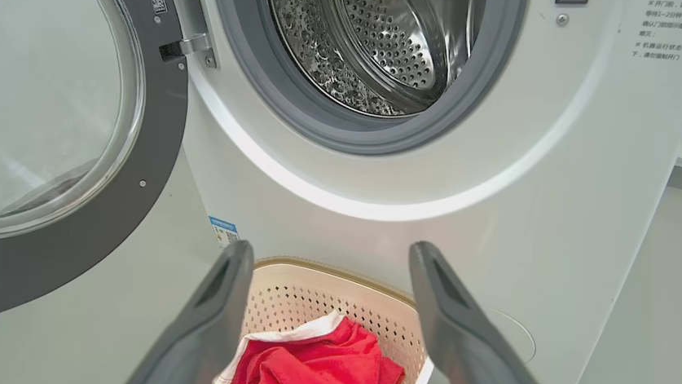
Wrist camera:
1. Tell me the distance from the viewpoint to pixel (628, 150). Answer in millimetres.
334
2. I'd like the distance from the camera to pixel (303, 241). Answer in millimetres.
584
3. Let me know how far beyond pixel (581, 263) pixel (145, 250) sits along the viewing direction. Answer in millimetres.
467
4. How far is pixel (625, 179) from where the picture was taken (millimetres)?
344
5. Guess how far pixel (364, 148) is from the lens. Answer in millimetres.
475
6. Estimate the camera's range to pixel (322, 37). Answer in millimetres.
812
